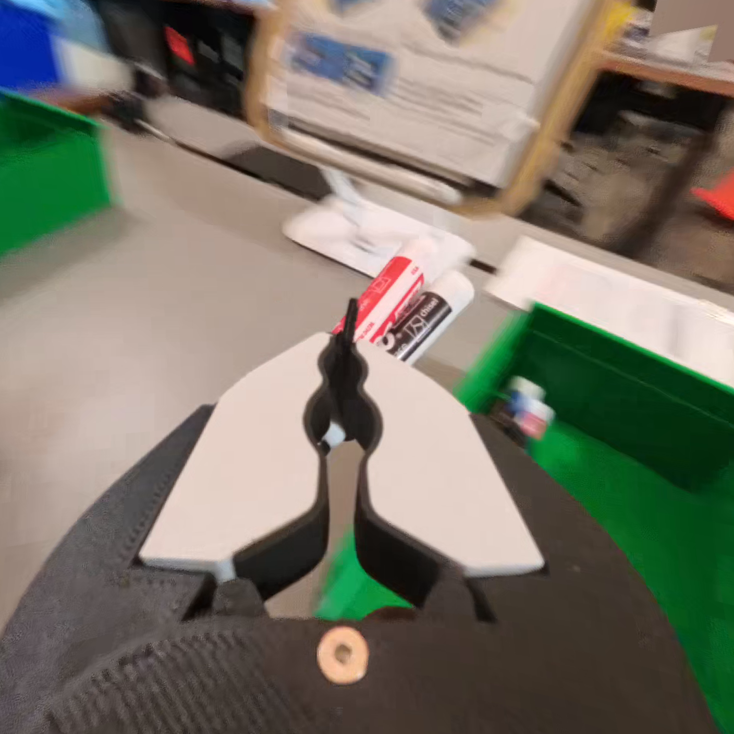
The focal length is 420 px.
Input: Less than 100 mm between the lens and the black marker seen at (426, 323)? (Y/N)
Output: N
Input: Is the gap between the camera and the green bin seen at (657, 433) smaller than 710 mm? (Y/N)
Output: Y
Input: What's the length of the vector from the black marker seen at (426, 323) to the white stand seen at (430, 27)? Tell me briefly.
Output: Just about 365 mm.
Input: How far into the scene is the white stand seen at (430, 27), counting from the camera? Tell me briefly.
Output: Close to 387 mm.
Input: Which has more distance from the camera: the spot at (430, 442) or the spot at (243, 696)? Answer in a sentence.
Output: The spot at (430, 442) sits farther back.
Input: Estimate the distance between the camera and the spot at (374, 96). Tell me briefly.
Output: Roughly 418 mm.
